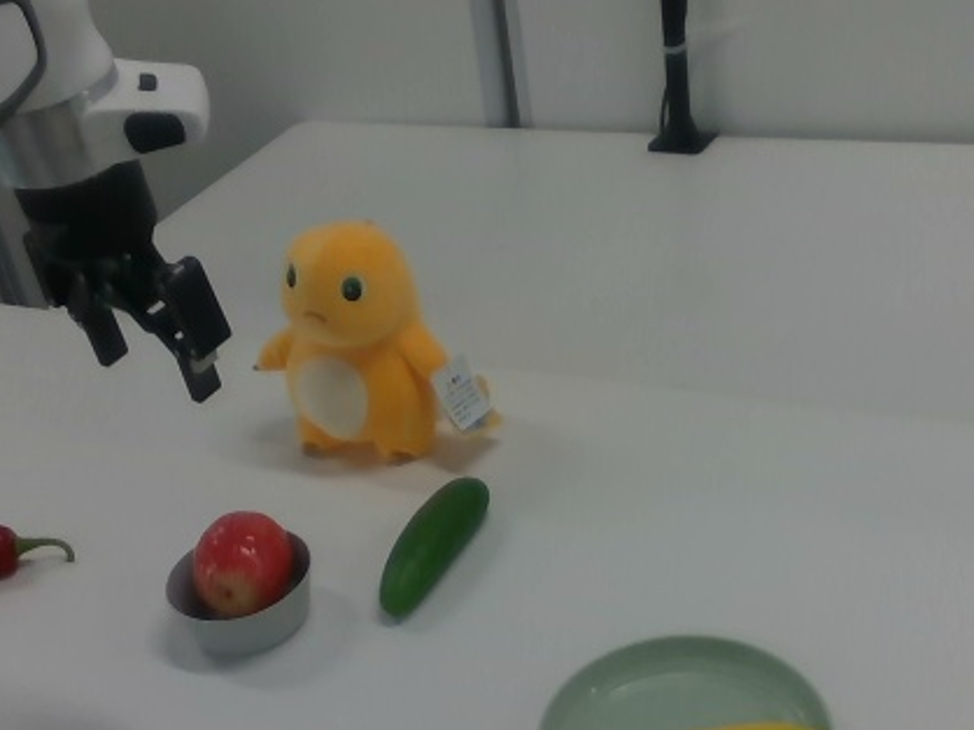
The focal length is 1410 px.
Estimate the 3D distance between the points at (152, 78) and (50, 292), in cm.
18.9
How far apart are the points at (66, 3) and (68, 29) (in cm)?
1.4
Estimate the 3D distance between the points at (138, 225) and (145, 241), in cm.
1.2
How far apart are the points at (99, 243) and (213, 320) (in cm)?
8.3
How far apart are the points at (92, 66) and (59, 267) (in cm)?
18.2
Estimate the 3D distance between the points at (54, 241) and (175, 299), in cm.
7.8
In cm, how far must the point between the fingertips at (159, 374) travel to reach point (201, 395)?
5.0
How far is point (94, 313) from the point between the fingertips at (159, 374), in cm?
5.9
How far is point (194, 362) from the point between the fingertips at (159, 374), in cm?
6.5
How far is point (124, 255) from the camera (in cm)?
85.3
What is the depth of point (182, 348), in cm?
88.0
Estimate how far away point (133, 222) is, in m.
0.844
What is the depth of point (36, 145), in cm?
78.7
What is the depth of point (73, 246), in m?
0.836
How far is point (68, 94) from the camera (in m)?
0.782
